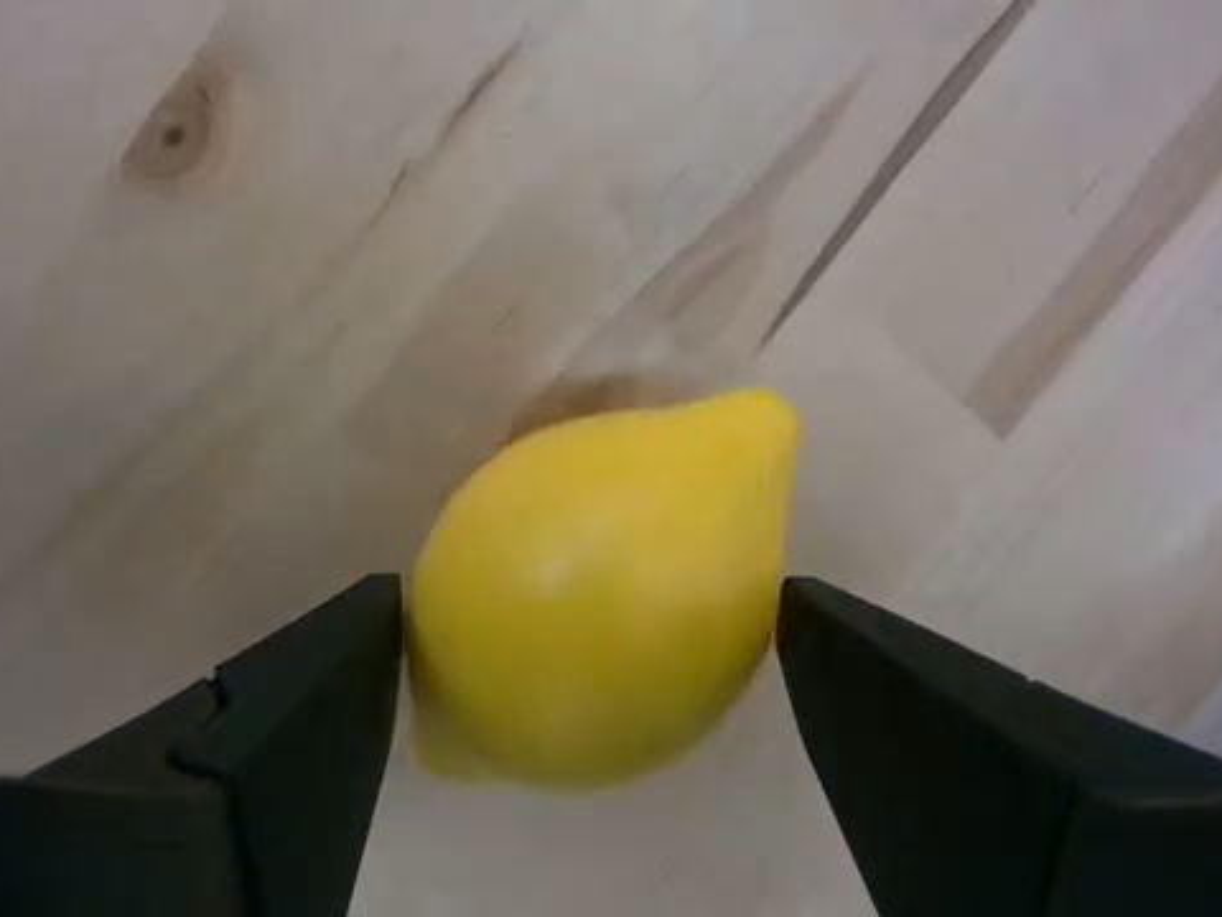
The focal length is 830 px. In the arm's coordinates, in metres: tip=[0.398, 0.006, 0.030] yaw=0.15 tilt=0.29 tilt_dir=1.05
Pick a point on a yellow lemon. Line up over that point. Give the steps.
Yellow lemon: at (604, 574)
Spot straight below the gripper: (595, 610)
Error right in the picture: about -0.002 m
Error up in the picture: about 0.007 m
Picture right, in the arm's axes = (cos(yaw), sin(yaw)) = (cos(0.15), sin(0.15)) = (0.989, 0.149)
Picture up, in the arm's axes = (-sin(yaw), cos(yaw)) = (-0.149, 0.989)
Move = error right * picture right + error up * picture up = -0.002 * (0.989, 0.149) + 0.007 * (-0.149, 0.989) = (-0.003, 0.007) m
Goal = tip + move = (0.398, 0.006) + (-0.003, 0.007) = (0.395, 0.013) m
Length of the move = sqrt((-0.003)^2 + 0.007^2) = 0.008 m
Lined up before the move (within 0.02 m)? 0.008 < 0.02, so yes
